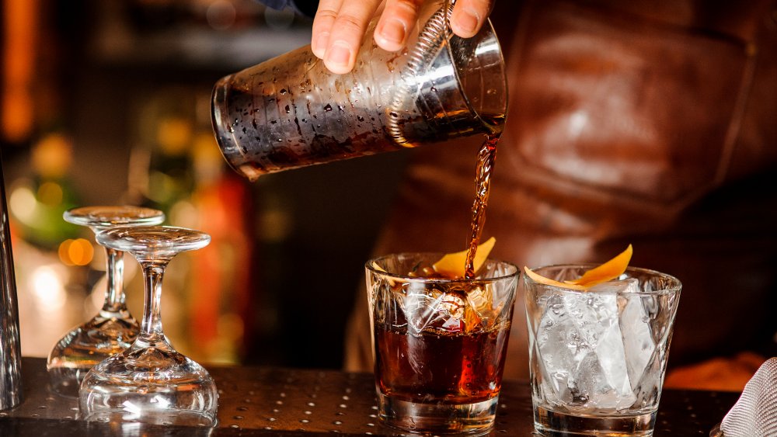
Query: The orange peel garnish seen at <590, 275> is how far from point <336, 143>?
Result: I get 167 millimeters.
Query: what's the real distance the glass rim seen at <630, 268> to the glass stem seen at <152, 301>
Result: Somewhere around 267 millimeters.
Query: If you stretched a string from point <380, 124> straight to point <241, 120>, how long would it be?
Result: Best guess: 98 millimeters.
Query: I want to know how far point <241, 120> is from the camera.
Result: Looks like 803 millimeters.
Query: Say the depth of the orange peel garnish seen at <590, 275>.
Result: Close to 731 millimeters.
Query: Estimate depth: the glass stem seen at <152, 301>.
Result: The depth is 709 millimeters.
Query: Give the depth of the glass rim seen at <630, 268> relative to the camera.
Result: 750 millimeters.
